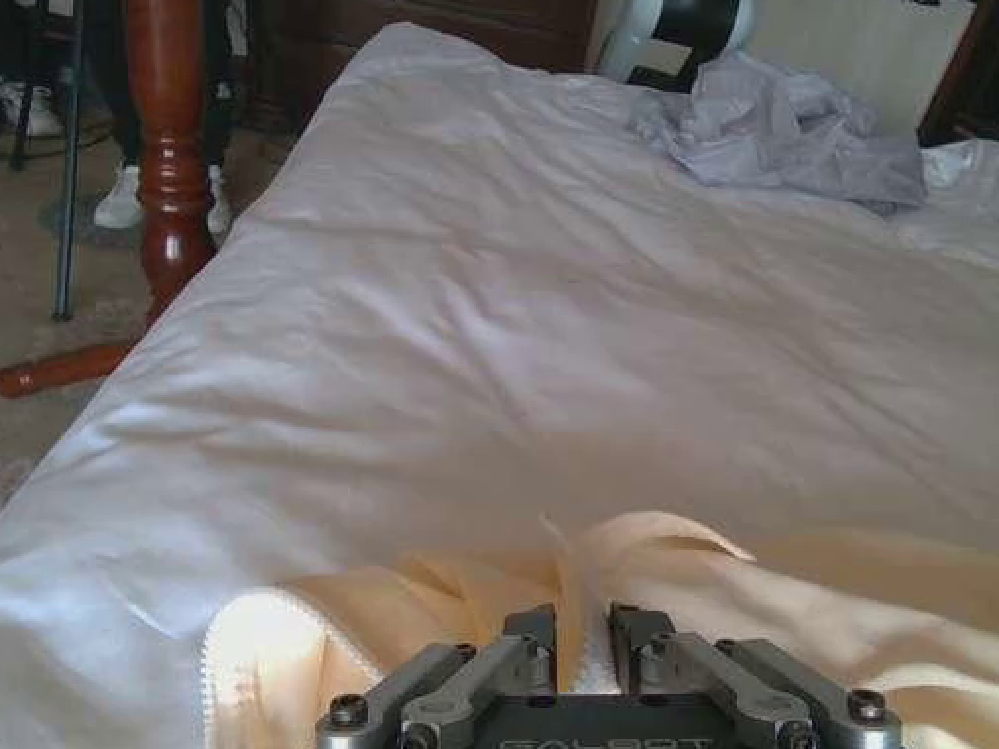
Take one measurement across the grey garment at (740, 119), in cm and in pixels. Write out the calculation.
True size ≈ 40.0 cm
Opposite edges: (644, 107), (915, 142)
Apparent size = √((915 - 644)² + (142 - 107)²) = 273 px
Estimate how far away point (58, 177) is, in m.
2.080
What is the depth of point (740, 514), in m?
0.470
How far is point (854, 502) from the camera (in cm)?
50.6
